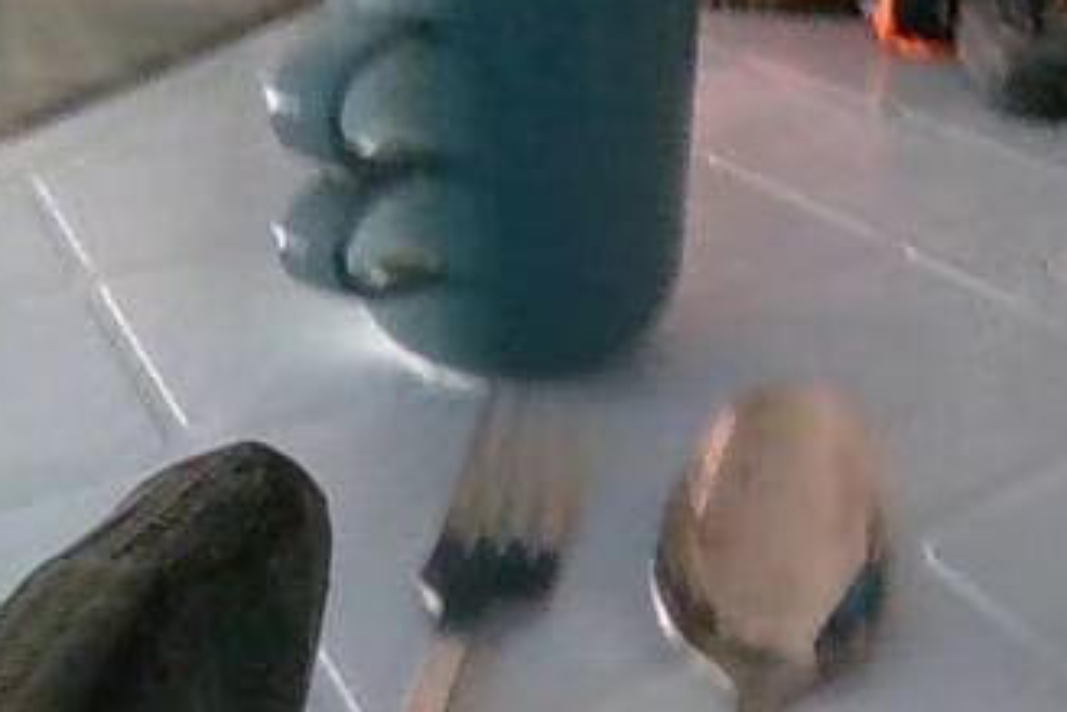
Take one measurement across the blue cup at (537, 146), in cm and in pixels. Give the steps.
Physical size: about 8.3 cm
Edges: (275, 127), (687, 158)
Size in pixels = sqrt((687 - 275)^2 + (158 - 127)^2) = 413 px
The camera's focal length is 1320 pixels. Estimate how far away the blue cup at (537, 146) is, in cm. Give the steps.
Distance from the camera = focal length * physical size / size in pixels = 1320 * 8.3 / 413 = 26.5 cm
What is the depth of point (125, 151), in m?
0.45
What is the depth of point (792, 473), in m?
0.23
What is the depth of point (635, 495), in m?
0.25
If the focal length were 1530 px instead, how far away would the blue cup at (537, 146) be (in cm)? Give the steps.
Distance from the camera = focal length * physical size / size in pixels = 1530 * 8.3 / 413 = 30.7 cm
